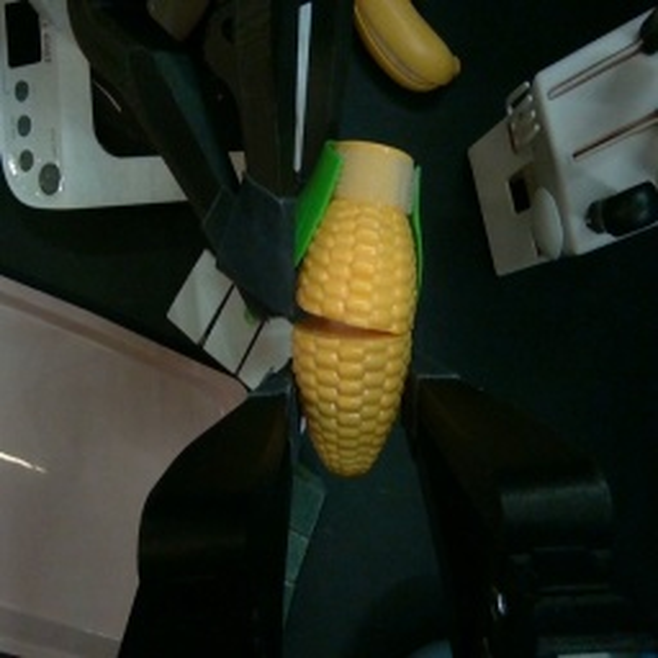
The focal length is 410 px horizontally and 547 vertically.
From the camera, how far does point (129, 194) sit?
21.2 cm

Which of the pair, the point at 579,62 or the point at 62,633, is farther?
the point at 62,633

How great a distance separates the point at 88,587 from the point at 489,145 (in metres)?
0.296

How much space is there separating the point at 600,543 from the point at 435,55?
21.5cm

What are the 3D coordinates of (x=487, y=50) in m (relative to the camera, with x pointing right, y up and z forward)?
(0.101, 0.134, 0.259)

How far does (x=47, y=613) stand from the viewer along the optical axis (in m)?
0.224

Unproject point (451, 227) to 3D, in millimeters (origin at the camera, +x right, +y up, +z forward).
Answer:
(76, 47, 256)

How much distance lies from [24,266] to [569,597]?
0.268m

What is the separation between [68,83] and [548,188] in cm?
24.2

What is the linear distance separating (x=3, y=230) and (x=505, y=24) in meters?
0.316

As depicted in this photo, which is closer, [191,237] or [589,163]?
[589,163]

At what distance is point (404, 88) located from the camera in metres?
0.249

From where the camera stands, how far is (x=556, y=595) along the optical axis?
67 mm

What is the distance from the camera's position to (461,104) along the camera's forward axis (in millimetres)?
255

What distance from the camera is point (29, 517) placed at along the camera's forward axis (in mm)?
224

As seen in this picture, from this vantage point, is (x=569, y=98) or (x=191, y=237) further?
(x=191, y=237)

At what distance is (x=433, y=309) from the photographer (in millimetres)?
252

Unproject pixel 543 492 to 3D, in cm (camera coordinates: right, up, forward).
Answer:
(3.8, -2.2, 7.2)

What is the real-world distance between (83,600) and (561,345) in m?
0.317

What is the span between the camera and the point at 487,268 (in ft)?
0.852

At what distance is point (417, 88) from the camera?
0.786 ft
